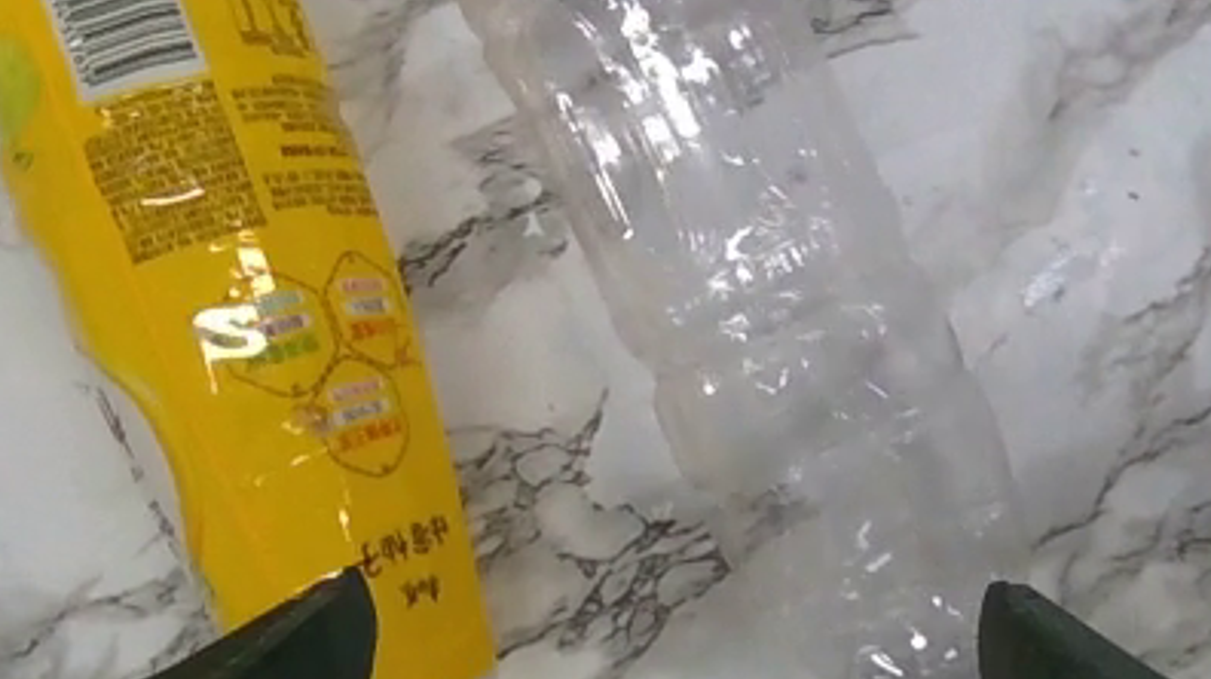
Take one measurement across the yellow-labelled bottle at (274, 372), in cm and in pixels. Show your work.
Real size: about 5.4 cm
Endpoints: (147, 424), (411, 317)
Size in the image = sqrt((411 - 147)^2 + (424 - 317)^2) = 285 px
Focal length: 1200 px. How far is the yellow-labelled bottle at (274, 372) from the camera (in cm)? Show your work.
Depth = focal length * real size / size in the image = 1200 * 5.4 / 285 = 22.7 cm
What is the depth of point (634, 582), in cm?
28.7
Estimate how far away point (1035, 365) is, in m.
0.298
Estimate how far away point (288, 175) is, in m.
0.230
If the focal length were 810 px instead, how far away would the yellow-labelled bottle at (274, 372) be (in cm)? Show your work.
Depth = focal length * real size / size in the image = 810 * 5.4 / 285 = 15.3 cm
